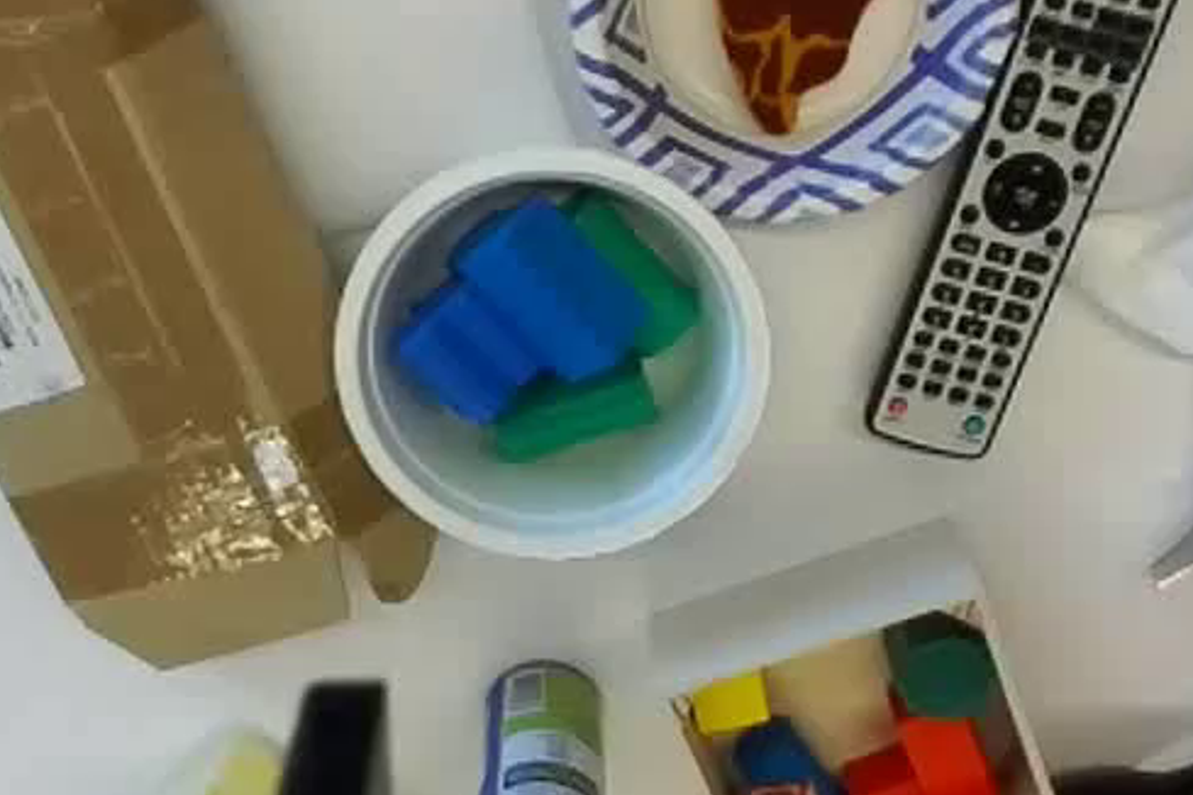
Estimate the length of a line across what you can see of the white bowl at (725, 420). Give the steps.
True size ≈ 15.6 cm
Edges: (335, 354), (769, 354)
Size in the image = 769 − 335 = 434 px
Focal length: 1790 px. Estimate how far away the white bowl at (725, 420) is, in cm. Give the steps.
Distance from the camera = focal length × true size ÷ size in the image = 1790 × 15.6 ÷ 434 = 64.3 cm
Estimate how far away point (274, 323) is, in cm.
64.4
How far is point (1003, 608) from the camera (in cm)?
74.9
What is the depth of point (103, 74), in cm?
59.8
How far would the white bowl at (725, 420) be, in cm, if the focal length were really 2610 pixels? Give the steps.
Distance from the camera = focal length × true size ÷ size in the image = 2610 × 15.6 ÷ 434 = 93.8 cm
